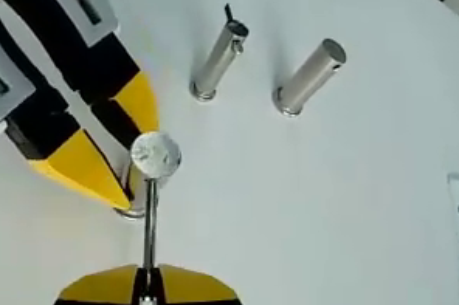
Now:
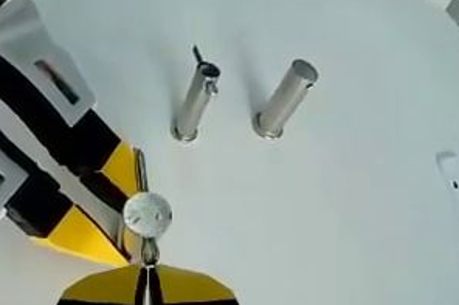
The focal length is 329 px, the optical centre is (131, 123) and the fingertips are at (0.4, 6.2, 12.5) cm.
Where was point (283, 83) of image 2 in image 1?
[310, 58]
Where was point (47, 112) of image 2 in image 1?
[66, 29]
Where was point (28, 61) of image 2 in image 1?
out of view
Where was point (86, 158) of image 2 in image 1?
[99, 86]
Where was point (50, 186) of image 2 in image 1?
[57, 104]
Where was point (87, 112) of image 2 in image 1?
[108, 35]
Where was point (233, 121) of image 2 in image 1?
[253, 90]
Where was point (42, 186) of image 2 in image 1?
[49, 102]
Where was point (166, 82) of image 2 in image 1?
[192, 40]
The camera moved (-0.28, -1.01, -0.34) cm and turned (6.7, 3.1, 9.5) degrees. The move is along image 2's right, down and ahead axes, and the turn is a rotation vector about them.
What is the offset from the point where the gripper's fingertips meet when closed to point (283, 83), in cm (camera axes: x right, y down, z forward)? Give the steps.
In image 1: (310, 58)
Lens distortion: too large to triangulate
Depth by eye ≈ 20.1 cm
Right of the camera ≈ 10.1 cm
Down from the camera ≈ -2.7 cm
From the fingertips = (right, down, depth) - fingertips = (10.1, -2.7, 20.1) - (0.4, 6.2, 12.5) = (9.7, -8.9, 7.6) cm
Between the fingers? no
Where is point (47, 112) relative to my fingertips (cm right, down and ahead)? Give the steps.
In image 1: (66, 29)
Lens distortion: too large to triangulate
Depth by eye ≈ 14.5 cm
Right of the camera = (x - centre x) × depth / focal length = (47 - 131) × 14.5 / 329 = -3.7 cm
Down from the camera = (y - centre y) × depth / focal length = (112 - 123) × 14.5 / 329 = -0.5 cm
From the fingertips = (right, down, depth) - fingertips = (-3.7, -0.5, 14.5) - (0.4, 6.2, 12.5) = (-4.1, -6.7, 2.0) cm
Between the fingers? no
